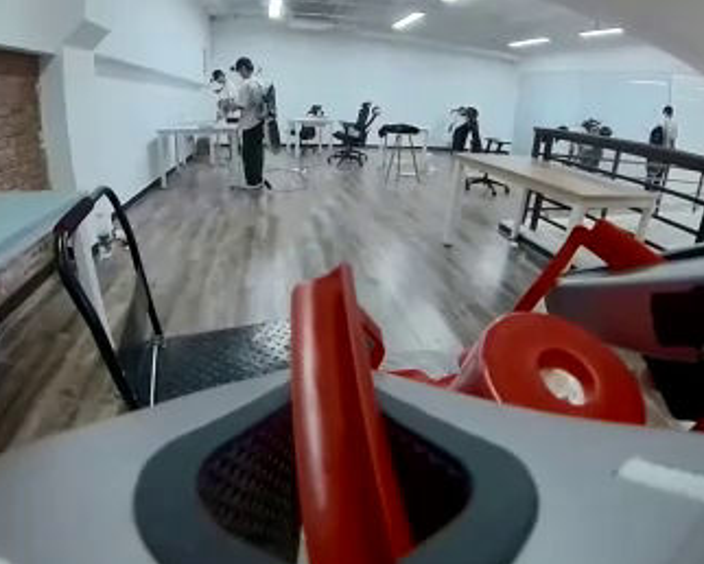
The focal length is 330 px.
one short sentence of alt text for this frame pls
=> Wide-angle view past red gripper parts into a white-walled room with desks, office chairs and a few people.
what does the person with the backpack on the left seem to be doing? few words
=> standing at a white table
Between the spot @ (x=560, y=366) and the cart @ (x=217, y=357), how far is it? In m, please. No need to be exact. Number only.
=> 1.2
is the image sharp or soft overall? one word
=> soft
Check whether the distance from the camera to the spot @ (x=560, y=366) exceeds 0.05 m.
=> Yes.
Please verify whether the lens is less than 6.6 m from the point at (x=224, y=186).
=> Yes.
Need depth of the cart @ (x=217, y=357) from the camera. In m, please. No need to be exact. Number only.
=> 1.2
